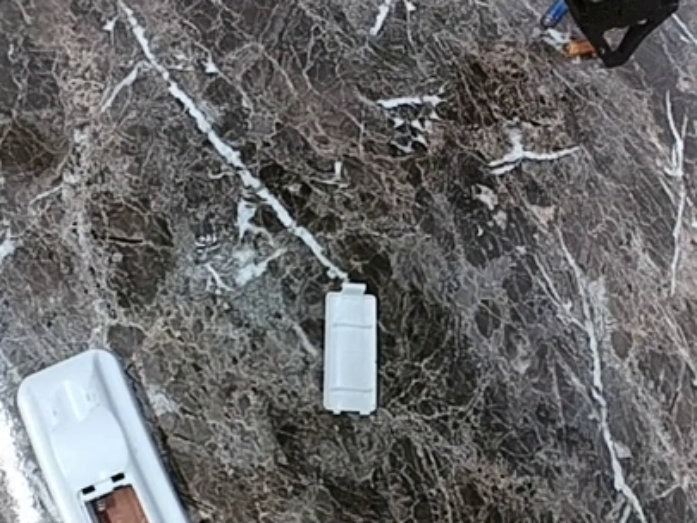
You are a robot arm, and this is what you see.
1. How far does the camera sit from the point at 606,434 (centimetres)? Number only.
28.1
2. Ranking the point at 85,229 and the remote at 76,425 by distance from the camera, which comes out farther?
point at 85,229
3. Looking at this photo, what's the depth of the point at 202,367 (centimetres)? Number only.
25.3
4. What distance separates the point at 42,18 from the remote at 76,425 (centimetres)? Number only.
24.9
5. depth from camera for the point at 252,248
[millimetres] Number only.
279
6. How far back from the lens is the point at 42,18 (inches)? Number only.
12.1
